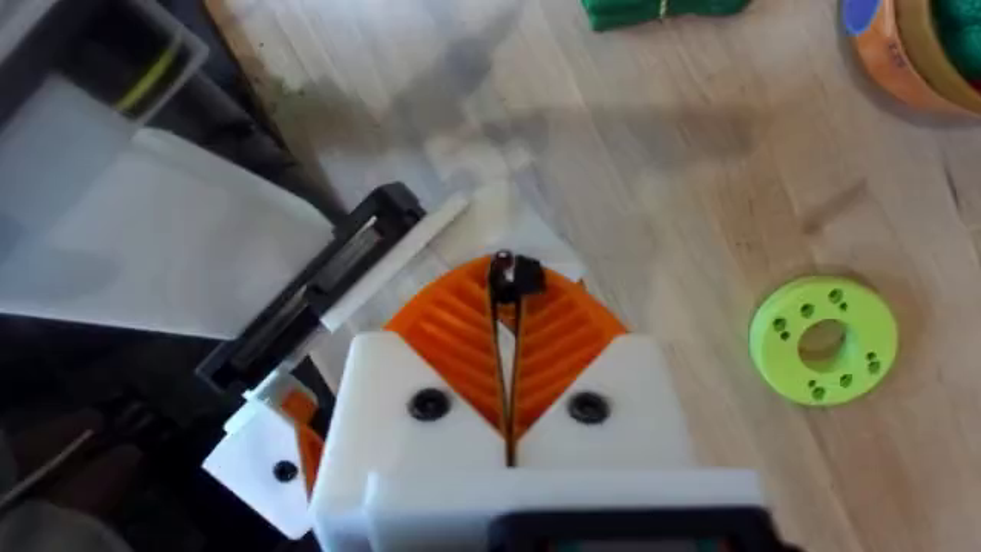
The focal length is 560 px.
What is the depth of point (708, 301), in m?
0.39
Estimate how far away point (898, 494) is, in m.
0.41
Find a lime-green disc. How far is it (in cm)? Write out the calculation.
Pixel: (825, 381)
Edges: (823, 276), (823, 405)
Size in the image = 405 - 276 = 129 px
Actual size: about 8.8 cm
Distance = focal length * actual size / size in the image = 560 * 8.8 / 129 = 38.2 cm
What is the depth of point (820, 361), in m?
0.39
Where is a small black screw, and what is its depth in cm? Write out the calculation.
Pixel: (431, 400)
Edges: (408, 404), (449, 404)
Size in the image = 449 - 408 = 41 px
Actual size: about 1.0 cm
Distance = focal length * actual size / size in the image = 560 * 1.0 / 41 = 13.7 cm
